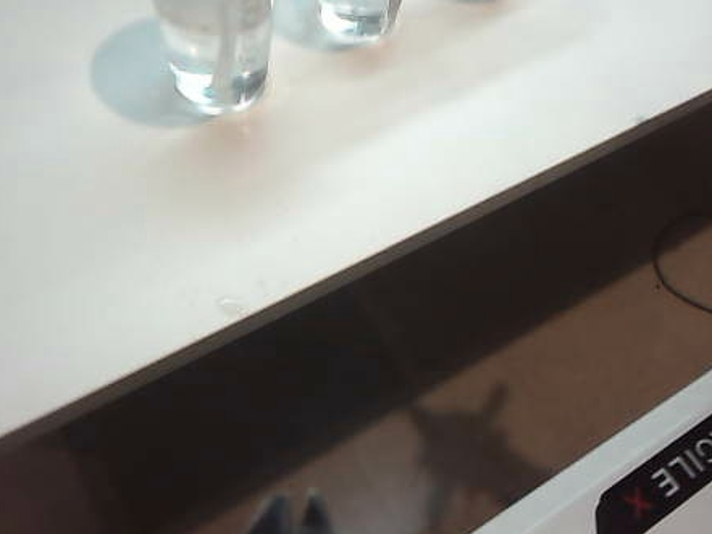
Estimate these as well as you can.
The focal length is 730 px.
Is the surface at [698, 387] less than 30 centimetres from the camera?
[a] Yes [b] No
b
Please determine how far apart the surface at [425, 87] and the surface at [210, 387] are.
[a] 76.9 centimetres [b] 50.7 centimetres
a
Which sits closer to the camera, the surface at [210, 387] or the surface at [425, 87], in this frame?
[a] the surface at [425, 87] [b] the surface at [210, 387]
a
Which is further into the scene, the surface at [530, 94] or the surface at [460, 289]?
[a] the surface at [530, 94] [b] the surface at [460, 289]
b
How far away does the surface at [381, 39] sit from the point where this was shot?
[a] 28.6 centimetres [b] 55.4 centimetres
b
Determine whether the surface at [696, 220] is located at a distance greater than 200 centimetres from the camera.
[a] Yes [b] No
b
